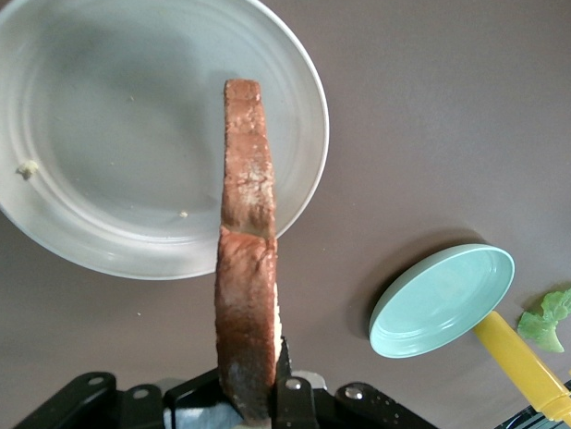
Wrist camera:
the spot at pixel (552, 193) camera distance (centimeters) = 41
additional distance the spot at pixel (427, 101) beyond the plate at pixel (44, 237) (centimeters) = 6
sensor-to-spot at pixel (361, 280) distance (centimeters) = 39
the spot at pixel (145, 255) vs the spot at pixel (8, 51) nearer camera = spot at pixel (8, 51)
distance from camera to the spot at pixel (388, 60) (centimeters) = 25
